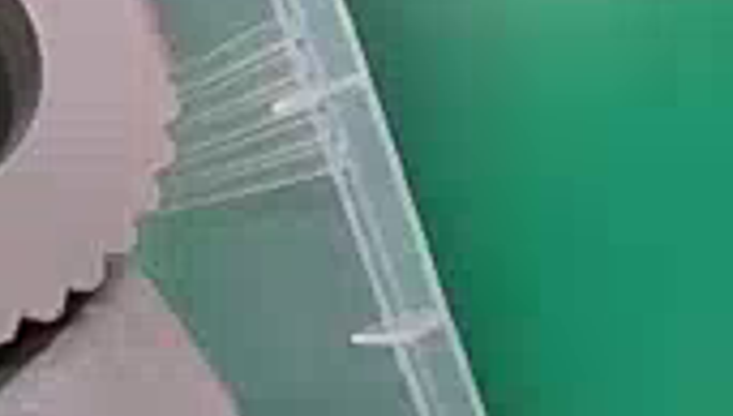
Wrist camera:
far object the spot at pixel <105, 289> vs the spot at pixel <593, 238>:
the spot at pixel <593, 238>
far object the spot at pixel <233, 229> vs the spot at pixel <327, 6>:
the spot at pixel <233, 229>
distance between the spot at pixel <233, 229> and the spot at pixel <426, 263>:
0.054 m
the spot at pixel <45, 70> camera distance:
0.175 m
